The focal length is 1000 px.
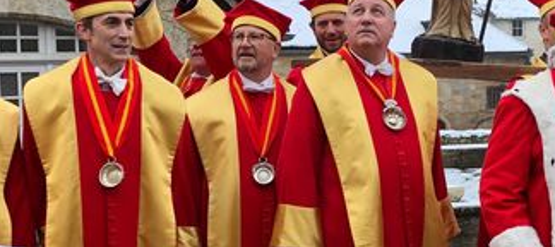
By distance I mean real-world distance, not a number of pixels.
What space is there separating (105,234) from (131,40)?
87 centimetres

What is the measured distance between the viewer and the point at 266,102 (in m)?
4.73

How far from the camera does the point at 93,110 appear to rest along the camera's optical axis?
4288mm

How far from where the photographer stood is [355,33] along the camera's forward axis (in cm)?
453

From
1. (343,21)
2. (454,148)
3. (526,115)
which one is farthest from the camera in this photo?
(454,148)

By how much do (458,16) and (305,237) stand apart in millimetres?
4834

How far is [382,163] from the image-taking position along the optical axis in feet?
14.2

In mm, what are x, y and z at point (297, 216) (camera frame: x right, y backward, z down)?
(85, -4247, 394)

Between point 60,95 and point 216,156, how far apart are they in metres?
0.75

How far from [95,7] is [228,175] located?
3.09 feet

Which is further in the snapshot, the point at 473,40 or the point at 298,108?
the point at 473,40

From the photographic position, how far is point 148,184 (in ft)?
14.2

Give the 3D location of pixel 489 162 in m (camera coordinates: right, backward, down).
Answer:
(0.81, -3.77, 0.15)

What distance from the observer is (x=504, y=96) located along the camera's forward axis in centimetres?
385

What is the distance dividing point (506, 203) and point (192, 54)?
7.98 ft

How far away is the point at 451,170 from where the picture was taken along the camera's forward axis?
1150 centimetres

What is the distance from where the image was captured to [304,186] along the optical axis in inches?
168

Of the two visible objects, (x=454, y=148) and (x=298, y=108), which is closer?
(x=298, y=108)

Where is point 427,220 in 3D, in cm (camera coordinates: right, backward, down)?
(67, -441, 43)

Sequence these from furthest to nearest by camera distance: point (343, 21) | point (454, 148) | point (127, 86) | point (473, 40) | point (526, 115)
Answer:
point (454, 148), point (473, 40), point (343, 21), point (127, 86), point (526, 115)

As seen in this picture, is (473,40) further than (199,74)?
Yes

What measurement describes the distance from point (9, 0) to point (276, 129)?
6.37m

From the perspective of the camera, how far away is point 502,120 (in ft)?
12.5
